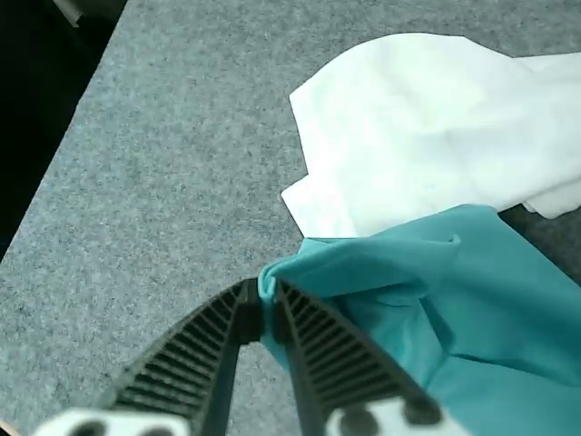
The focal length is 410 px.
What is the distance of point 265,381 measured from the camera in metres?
0.28

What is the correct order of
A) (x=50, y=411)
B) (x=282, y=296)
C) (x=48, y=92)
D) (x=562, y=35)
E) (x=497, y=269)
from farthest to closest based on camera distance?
(x=48, y=92) > (x=50, y=411) > (x=562, y=35) > (x=497, y=269) > (x=282, y=296)

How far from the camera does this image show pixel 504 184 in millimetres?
236

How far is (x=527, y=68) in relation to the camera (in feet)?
0.79

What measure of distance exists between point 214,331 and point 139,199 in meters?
0.27

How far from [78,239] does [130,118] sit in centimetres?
11.5

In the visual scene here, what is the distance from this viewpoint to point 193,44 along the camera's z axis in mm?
365

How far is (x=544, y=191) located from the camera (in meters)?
0.23

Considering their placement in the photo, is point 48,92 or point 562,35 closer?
point 562,35

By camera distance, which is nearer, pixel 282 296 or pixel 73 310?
pixel 282 296

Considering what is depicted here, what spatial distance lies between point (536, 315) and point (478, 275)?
34 mm

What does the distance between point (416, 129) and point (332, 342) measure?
0.642ft

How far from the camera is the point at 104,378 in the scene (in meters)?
0.32

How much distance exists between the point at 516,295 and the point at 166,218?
0.825ft

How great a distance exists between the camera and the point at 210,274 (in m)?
0.31

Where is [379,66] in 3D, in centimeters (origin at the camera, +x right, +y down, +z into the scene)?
(6.2, -10.3, 27.9)

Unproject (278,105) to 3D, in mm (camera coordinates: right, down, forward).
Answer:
(-8, -90, 325)

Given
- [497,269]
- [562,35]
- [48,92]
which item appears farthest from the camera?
[48,92]

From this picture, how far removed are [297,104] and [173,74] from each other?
131 millimetres

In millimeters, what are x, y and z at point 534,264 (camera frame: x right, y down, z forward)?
(120, 22, 201)

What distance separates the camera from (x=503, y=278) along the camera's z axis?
7.75 inches

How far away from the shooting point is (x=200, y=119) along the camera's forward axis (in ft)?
1.13

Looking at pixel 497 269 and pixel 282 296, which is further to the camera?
pixel 497 269
